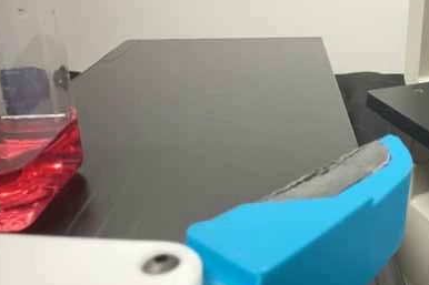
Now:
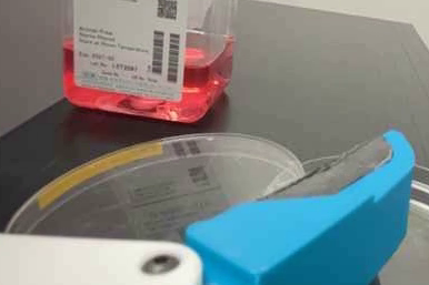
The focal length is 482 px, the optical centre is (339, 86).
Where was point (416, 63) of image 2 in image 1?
[310, 89]
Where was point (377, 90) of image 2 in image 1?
[255, 135]
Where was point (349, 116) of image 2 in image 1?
[211, 180]
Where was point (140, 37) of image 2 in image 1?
out of view
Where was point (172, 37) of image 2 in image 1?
out of view
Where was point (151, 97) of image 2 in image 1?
out of view
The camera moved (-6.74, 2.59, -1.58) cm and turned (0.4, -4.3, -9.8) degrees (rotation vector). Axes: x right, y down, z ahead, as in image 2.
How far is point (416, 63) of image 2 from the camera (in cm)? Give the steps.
In image 1: (310, 89)
Lens distortion: small
Without the rotation = (310, 89) rotated by (-0.4, 4.3, 9.8) degrees = (346, 90)
Parallax in x = 346 − 416 = -70 px
Pixels from centre = 346 − 339 = 7 px
Depth = (focal length × move right − pixels from centre × move ahead) ÷ parallax = (482 × (-6.74) − 7 × (-1.58)) ÷ (-70) = (-3248.68 − (-11.06)) ÷ (-70) = -3237.62 ÷ (-70) = 46.3 cm
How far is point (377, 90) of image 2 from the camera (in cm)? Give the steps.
In image 1: (255, 135)
Lens distortion: small
Without the rotation = (255, 135) rotated by (-0.4, 4.3, 9.8) degrees = (284, 126)
Parallax in x = 284 − 377 = -93 px
Pixels from centre = 284 − 339 = -55 px
Depth = (focal length × move right − pixels from centre × move ahead) ÷ parallax = (482 × (-6.74) − (-55) × (-1.58)) ÷ (-93) = (-3248.68 − 86.9) ÷ (-93) = -3335.58 ÷ (-93) = 35.9 cm
